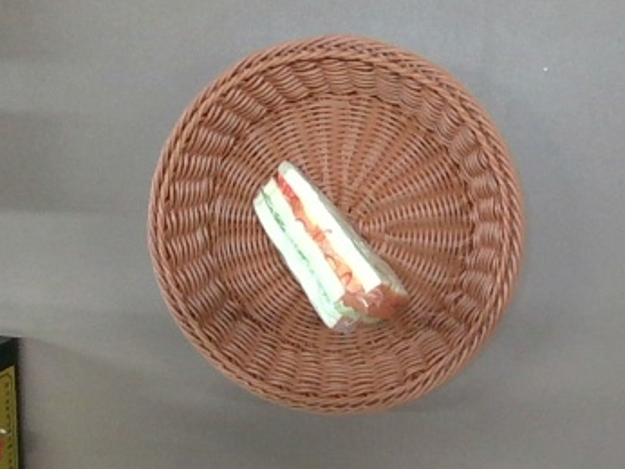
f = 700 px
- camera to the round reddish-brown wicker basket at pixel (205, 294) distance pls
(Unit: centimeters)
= 59.3
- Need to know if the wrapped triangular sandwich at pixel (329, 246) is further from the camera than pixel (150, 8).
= no
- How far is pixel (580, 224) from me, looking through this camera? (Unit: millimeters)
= 571
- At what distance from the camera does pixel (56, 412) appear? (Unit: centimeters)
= 65.3
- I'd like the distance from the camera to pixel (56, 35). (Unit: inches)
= 24.2
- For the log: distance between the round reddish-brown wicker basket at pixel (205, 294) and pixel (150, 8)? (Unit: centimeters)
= 23.6
